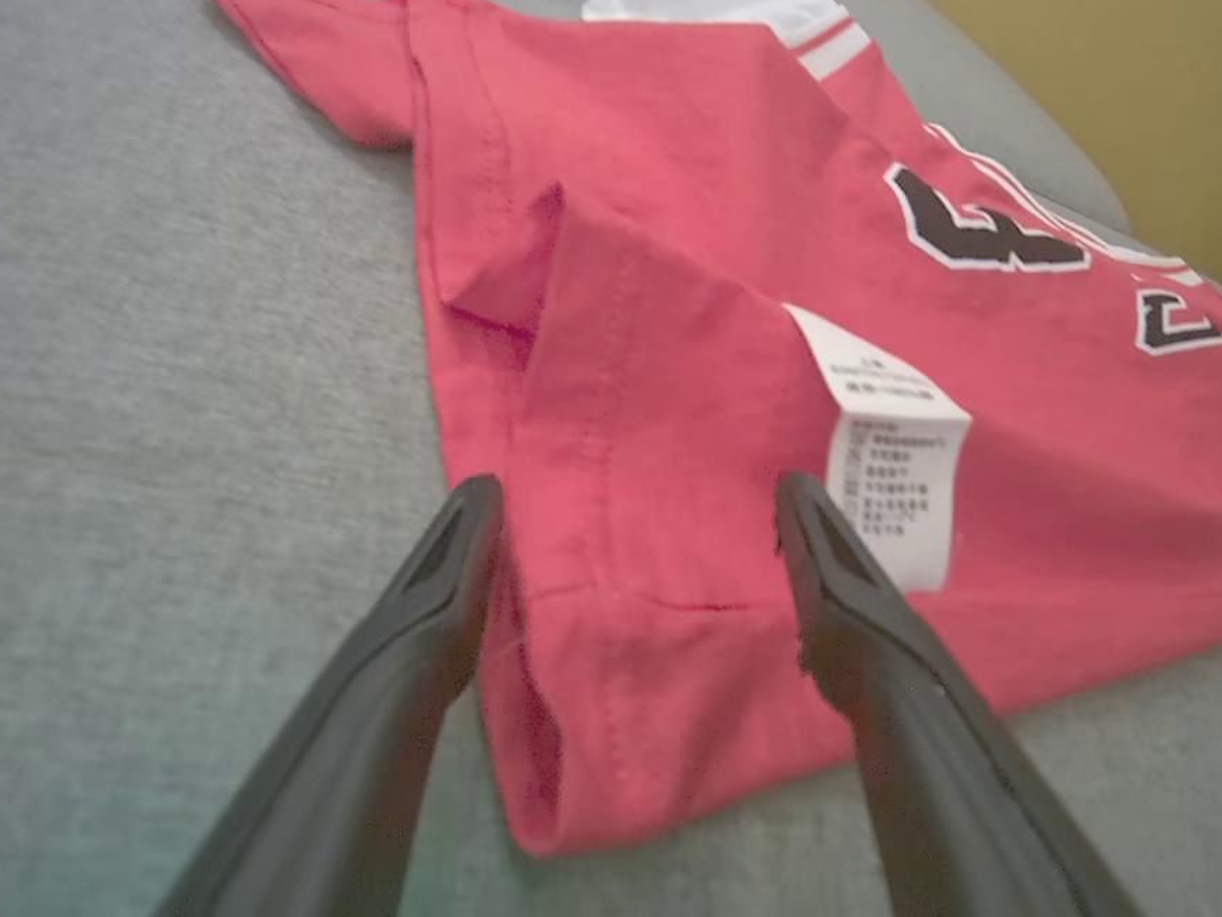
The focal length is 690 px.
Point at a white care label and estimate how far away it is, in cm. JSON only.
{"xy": [896, 444], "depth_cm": 12.0}
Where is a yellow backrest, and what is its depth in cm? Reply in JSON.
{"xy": [1212, 88], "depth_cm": 66.4}
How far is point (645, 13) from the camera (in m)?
0.271
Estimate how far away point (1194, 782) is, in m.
0.138
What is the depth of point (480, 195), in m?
0.143
